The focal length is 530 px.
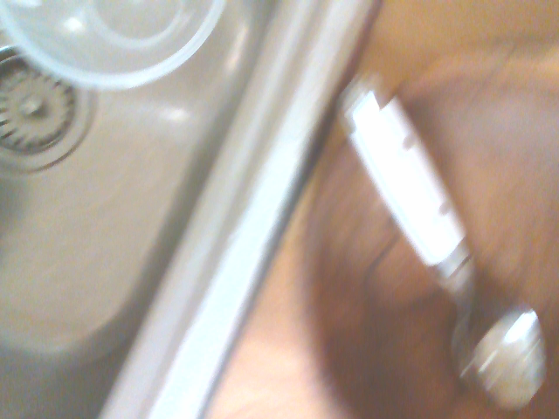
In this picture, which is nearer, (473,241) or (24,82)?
(473,241)

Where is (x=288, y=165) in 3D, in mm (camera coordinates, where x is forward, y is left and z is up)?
(255, -4, 19)

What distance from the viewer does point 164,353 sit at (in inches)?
10.13

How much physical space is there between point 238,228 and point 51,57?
0.741ft

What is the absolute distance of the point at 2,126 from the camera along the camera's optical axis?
0.439 metres

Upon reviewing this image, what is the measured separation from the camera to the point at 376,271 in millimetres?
269

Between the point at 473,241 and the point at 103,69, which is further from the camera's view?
the point at 103,69

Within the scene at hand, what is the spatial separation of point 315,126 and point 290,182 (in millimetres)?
30

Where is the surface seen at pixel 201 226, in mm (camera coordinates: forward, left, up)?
(258, 39, -11)

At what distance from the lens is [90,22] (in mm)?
428

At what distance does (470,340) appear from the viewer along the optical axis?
10.72 inches

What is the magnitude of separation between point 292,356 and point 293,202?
0.262ft

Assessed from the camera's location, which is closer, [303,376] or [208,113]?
[303,376]

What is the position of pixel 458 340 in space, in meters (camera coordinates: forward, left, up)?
(0.272, -0.091, -0.069)

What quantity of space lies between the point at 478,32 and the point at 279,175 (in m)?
0.126

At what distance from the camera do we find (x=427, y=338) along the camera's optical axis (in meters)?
0.271

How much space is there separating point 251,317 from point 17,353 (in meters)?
0.271

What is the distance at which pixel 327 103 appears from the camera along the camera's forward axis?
259 millimetres

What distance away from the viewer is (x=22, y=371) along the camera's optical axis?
43.7 cm

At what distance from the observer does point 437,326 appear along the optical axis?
0.893 feet

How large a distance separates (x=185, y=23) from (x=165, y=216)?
159mm
